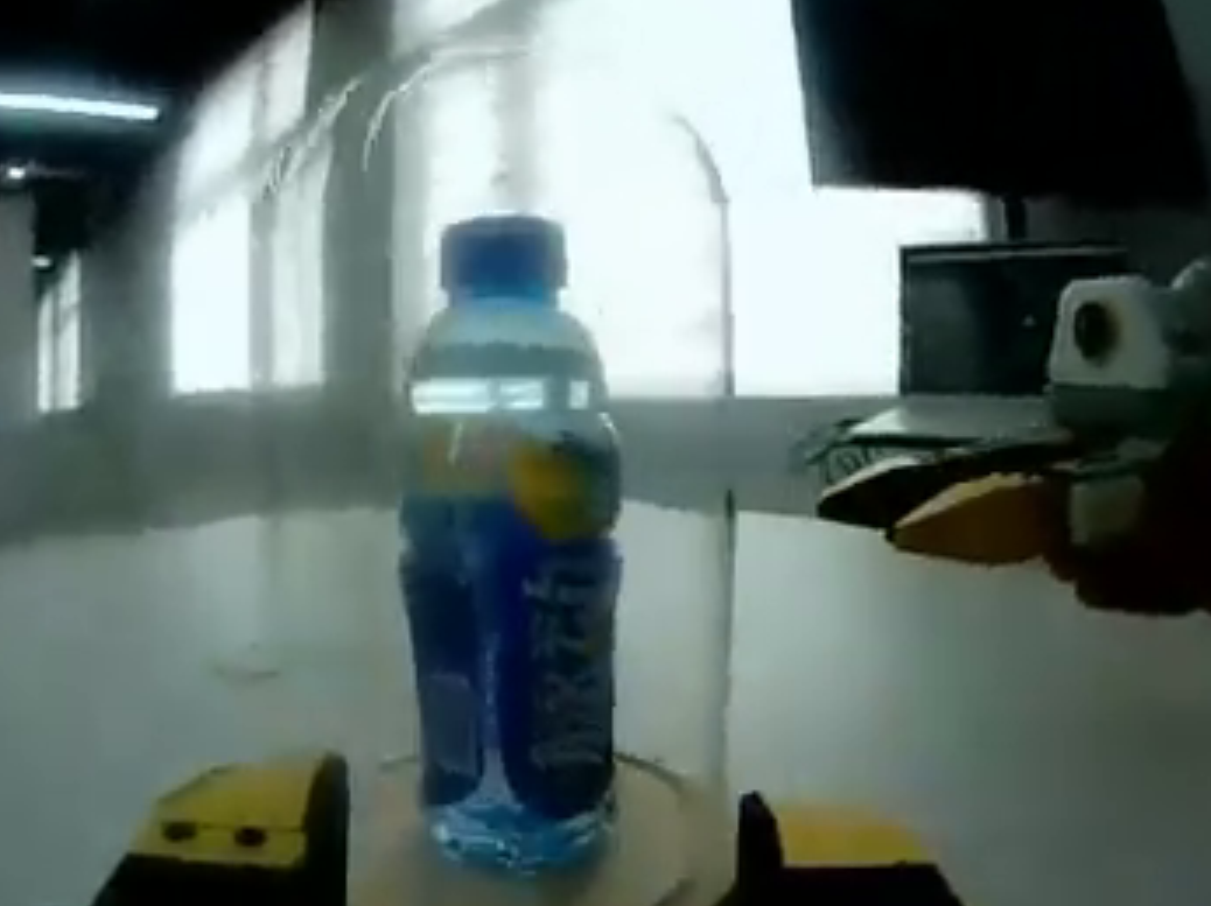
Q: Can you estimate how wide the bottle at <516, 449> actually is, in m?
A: Approx. 0.062 m
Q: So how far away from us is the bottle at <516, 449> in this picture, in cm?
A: Approx. 20.4 cm
